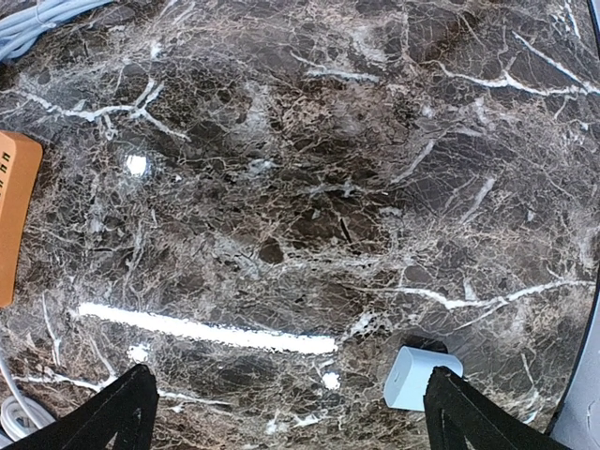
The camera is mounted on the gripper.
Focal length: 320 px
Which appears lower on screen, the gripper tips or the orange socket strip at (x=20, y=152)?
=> the gripper tips
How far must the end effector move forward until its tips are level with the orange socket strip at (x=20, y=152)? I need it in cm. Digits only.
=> 12.4
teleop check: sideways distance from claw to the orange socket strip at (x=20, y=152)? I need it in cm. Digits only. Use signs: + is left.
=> 20.7
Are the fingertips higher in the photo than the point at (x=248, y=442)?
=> yes
